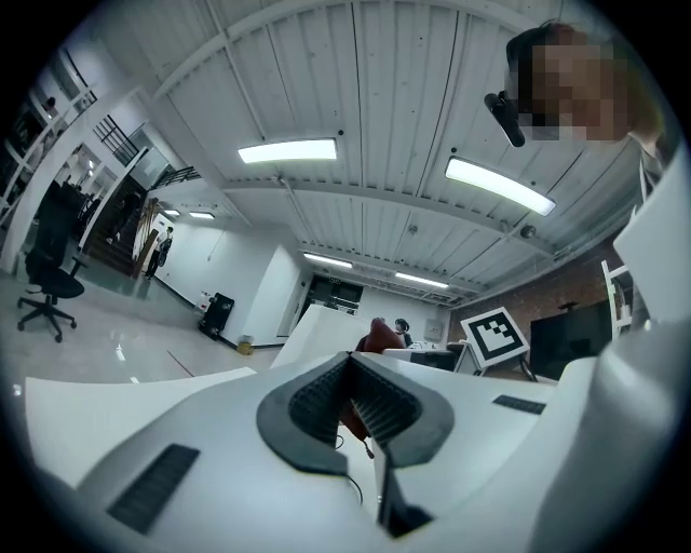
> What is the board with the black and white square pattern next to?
A large dark screen
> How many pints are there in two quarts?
There are four pints in two quarts.
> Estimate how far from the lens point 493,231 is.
approximately 1.67 m
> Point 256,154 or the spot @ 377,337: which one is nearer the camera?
the spot @ 377,337
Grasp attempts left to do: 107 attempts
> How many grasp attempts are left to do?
There are 107 grasp attempts left to do.
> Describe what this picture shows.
A wide fisheye view from a gripper with dark ridged jaws shows a bright indoor workspace with a white ceiling, long lights, a few people and some furniture.
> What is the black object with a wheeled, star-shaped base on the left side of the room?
It is an office chair.
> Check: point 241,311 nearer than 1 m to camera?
no
